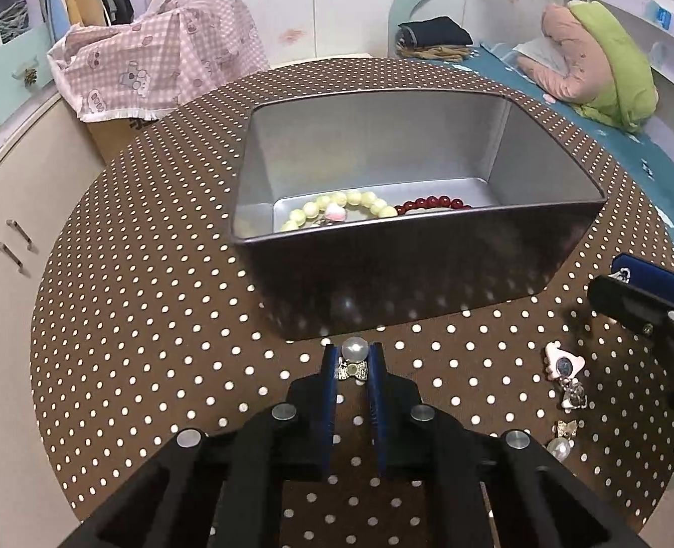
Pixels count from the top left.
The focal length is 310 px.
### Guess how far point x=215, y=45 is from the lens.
~73.6cm

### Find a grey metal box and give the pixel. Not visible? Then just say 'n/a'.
x=545, y=160

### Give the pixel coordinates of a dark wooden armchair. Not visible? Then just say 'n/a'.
n/a

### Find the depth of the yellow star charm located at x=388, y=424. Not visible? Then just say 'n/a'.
n/a

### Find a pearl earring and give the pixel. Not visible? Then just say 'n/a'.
x=354, y=351

